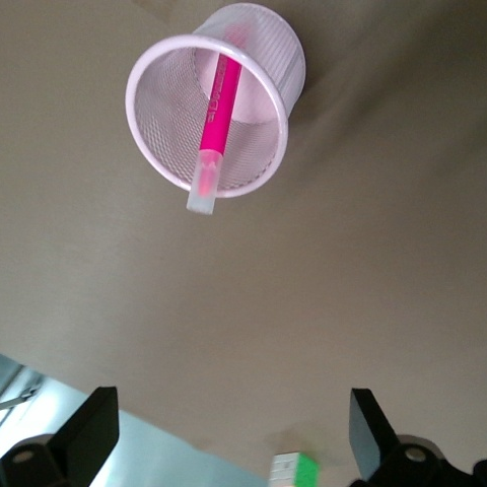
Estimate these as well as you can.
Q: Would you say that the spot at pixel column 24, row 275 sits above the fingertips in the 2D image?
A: Yes.
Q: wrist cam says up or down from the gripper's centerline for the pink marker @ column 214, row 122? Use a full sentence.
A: In this camera frame, the fingers aim at the pink marker @ column 214, row 122 once they move up.
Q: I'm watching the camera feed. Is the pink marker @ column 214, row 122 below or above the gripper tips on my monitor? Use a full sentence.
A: In the image, the pink marker @ column 214, row 122 is above the gripper tips.
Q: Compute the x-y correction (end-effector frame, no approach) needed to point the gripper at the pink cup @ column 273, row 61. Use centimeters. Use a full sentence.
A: In the plane at right angles to the fingers, the tool must move to align with the pink cup @ column 273, row 61 by 1.7cm to the right and 15.3cm up.
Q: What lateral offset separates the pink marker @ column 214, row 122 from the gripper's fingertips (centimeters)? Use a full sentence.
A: I need to move sideways to line up with the pink marker @ column 214, row 122, and the move is 1.4cm to the left.
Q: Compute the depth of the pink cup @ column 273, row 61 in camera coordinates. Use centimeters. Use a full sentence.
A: The depth of the pink cup @ column 273, row 61 is 19.7cm.
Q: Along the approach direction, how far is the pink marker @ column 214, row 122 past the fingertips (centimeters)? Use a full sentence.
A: Only counting the approach direction, the pink marker @ column 214, row 122 is forward of the fingertip plane by 5.7cm.
